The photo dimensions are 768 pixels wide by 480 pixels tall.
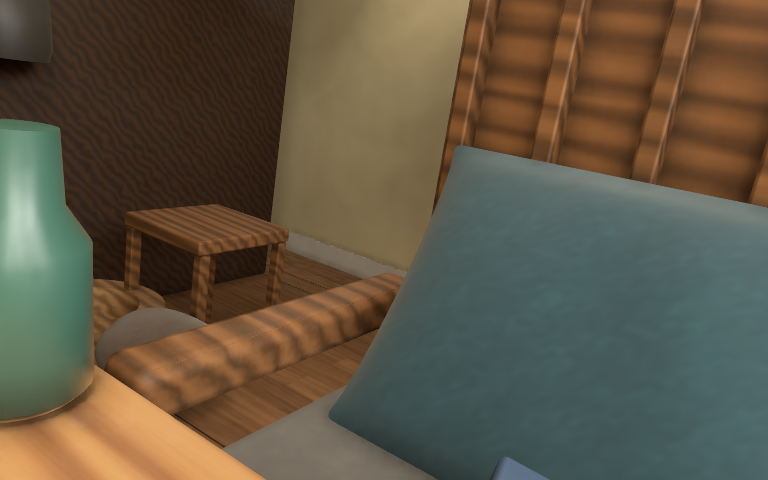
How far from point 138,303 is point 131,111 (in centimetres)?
81.9

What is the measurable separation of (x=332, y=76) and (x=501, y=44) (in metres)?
2.614

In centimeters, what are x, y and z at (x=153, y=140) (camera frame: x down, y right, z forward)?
(-41.3, -95.7, 246.9)

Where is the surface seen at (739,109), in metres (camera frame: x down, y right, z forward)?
(-0.163, 0.443, 0.742)

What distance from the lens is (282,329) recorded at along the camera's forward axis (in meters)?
0.779

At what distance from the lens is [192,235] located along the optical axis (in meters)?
1.877

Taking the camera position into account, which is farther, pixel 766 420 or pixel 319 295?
pixel 319 295

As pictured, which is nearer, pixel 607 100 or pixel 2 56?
pixel 607 100

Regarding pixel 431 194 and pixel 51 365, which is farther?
pixel 431 194

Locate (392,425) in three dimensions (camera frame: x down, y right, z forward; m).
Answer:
(0.236, 0.011, 0.758)

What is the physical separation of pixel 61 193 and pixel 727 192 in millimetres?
751

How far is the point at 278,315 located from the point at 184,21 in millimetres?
2029

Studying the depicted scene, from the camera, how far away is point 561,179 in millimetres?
804

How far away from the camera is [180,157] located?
2.600 meters

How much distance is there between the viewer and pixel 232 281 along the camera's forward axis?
3.048 metres

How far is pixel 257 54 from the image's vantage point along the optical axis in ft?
9.181

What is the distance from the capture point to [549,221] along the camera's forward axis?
0.757 metres

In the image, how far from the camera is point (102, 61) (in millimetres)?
2208

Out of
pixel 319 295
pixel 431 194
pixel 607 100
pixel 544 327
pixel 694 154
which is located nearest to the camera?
pixel 544 327

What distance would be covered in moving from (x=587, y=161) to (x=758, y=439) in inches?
16.44

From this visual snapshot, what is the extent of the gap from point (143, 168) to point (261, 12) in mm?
916

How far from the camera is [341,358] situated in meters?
2.393

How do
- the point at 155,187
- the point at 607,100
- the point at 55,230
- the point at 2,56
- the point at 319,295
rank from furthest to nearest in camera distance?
1. the point at 155,187
2. the point at 2,56
3. the point at 319,295
4. the point at 607,100
5. the point at 55,230
